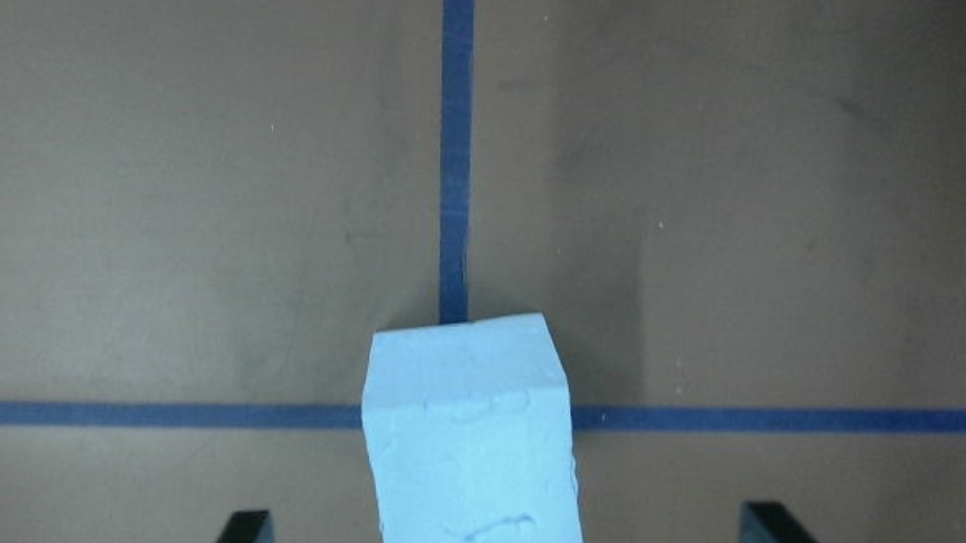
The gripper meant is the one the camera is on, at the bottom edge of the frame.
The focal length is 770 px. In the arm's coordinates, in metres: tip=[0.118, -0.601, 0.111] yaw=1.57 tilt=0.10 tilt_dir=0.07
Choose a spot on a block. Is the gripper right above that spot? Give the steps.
Block: at (465, 401)
Spot straight below the gripper: (485, 405)
Offset right in the image ≈ -0.006 m
Offset up in the image ≈ 0.001 m
Image right, in the arm's axes = (cos(yaw), sin(yaw)) = (cos(1.57), sin(1.57)) = (0.001, 1.000)
Image up, in the arm's axes = (-sin(yaw), cos(yaw)) = (-1.000, 0.001)
Move = offset right × image right + offset up × image up = -0.006 × (0.001, 1.000) + 0.001 × (-1.000, 0.001) = (-0.001, -0.006) m
Target = tip + move = (0.118, -0.601) + (-0.001, -0.006) = (0.117, -0.607) m
Length of the move = √((-0.001)² + (-0.006)²) = 0.006 m
Lined up (within 0.02 m)? 0.006 < 0.02, so yes
